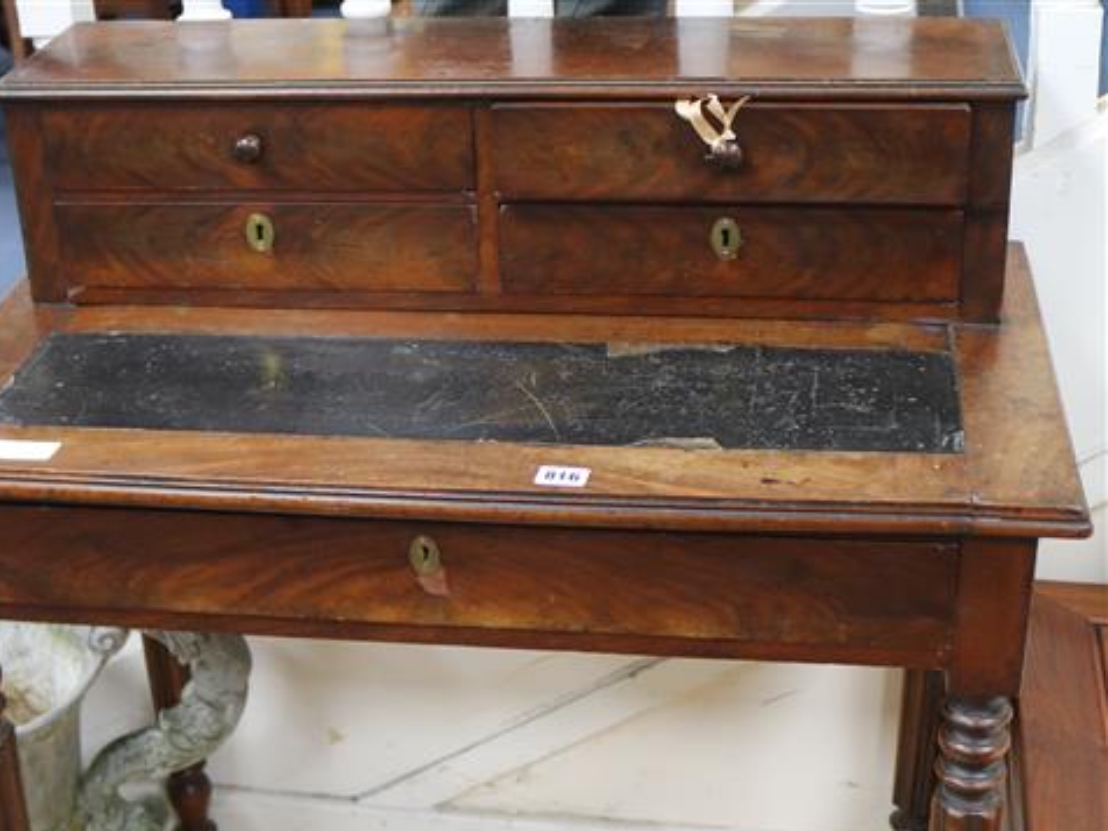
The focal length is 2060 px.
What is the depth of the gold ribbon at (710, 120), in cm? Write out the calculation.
Endpoints: (674, 103), (747, 102)
Physical size: about 6.1 cm
Apparent size = sqrt((747 - 674)^2 + (103 - 102)^2) = 73 px
Distance = focal length * physical size / apparent size = 2060 * 6.1 / 73 = 172.1 cm
